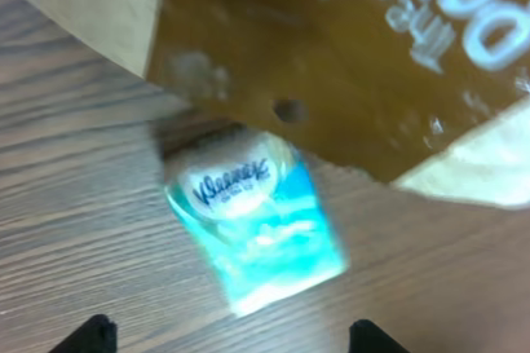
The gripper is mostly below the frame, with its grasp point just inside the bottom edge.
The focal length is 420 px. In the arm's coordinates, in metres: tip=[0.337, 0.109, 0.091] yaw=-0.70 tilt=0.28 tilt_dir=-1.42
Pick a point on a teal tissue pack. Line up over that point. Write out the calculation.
Teal tissue pack: at (242, 198)
Going straight down, the gripper lands at: (203, 174)
Offset right in the image ≈ 0.012 m
Offset up in the image ≈ -0.008 m
Image right, in the arm's axes = (cos(yaw), sin(yaw)) = (cos(-0.70), sin(-0.70)) = (0.765, -0.644)
Image up, in the arm's axes = (-sin(yaw), cos(yaw)) = (0.644, 0.765)
Move = offset right × image right + offset up × image up = 0.012 × (0.765, -0.644) + (-0.008) × (0.644, 0.765) = (0.004, -0.014) m
New position = tip + move = (0.337, 0.109) + (0.004, -0.014) = (0.341, 0.095) m
Length of the move = √(0.004² + (-0.014)²) = 0.015 m
Lined up to begin with (within 0.02 m)? 0.015 < 0.02, so yes
